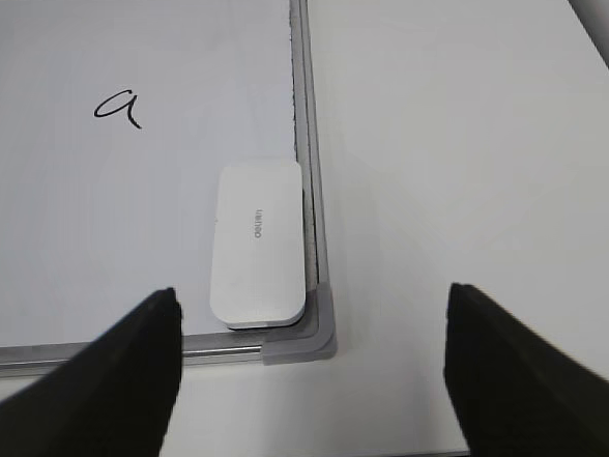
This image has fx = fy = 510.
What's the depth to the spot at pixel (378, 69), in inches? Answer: 19.4 inches.
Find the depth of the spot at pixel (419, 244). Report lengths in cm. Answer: 38.0 centimetres.
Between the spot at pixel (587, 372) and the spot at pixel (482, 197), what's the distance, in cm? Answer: 33.6 centimetres.
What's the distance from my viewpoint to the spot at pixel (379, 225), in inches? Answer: 15.4 inches.
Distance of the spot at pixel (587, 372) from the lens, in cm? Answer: 8.2 centimetres.
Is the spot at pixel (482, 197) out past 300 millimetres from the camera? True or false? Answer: True.
